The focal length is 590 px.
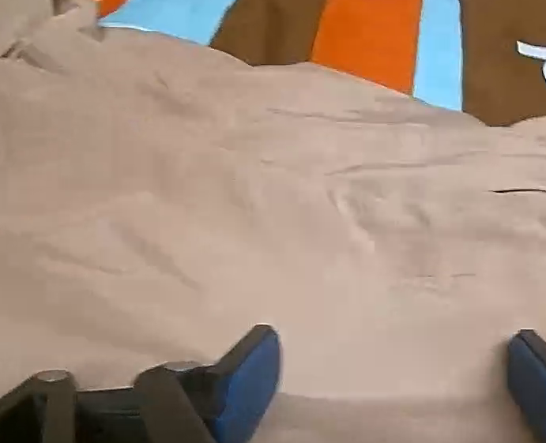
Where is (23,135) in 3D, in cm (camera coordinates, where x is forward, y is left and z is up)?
(20.8, 9.6, 3.1)

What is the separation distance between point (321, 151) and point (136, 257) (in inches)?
3.17

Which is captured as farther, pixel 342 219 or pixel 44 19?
pixel 44 19

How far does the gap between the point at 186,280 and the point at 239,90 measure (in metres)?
0.107

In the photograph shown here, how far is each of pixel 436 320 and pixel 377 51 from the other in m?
0.236

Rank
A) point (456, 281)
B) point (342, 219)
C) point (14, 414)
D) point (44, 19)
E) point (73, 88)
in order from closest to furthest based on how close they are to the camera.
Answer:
point (14, 414) < point (456, 281) < point (342, 219) < point (73, 88) < point (44, 19)

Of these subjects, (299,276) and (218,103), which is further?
(218,103)

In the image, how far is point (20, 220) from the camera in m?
0.180

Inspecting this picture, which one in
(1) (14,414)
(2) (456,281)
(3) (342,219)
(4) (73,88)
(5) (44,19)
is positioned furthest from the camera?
(5) (44,19)

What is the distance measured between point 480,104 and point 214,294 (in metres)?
0.225

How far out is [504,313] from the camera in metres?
0.148

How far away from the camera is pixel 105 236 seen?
0.176m

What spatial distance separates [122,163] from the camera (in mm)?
199

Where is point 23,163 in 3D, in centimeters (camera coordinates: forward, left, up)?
(19.8, 9.1, 2.0)

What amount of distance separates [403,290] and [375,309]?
0.011 metres

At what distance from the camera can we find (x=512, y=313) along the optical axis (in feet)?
0.483

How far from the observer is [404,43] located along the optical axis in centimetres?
34.8

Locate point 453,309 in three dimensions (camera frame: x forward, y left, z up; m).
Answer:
(0.151, -0.047, -0.024)

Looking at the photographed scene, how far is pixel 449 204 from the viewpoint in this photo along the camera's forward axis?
184 millimetres

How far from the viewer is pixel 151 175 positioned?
195mm

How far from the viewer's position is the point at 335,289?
0.523ft

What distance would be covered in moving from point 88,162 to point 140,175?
2.1 centimetres
